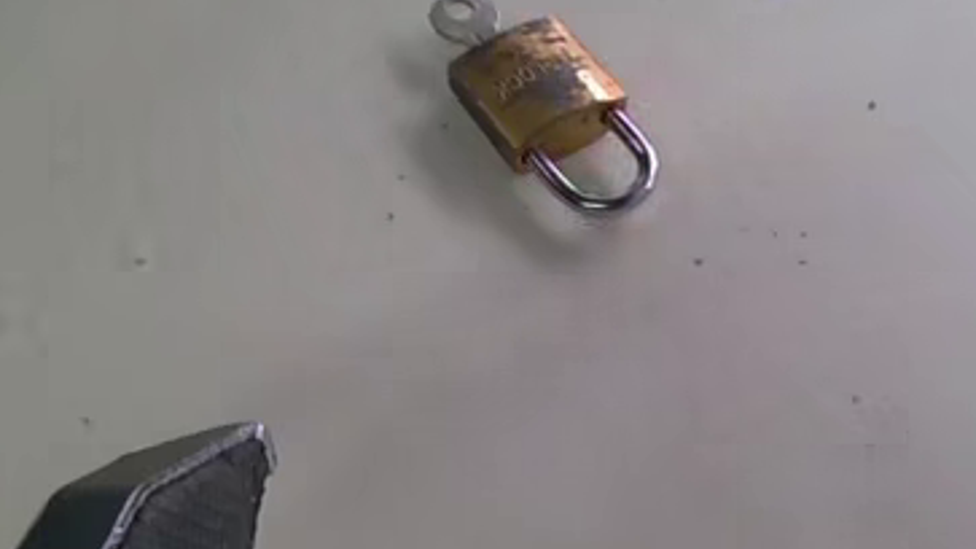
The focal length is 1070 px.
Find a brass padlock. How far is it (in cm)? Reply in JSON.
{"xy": [531, 84], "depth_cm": 19.5}
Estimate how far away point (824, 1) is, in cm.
21.7
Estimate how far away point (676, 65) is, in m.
0.209
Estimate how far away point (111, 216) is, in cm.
18.9
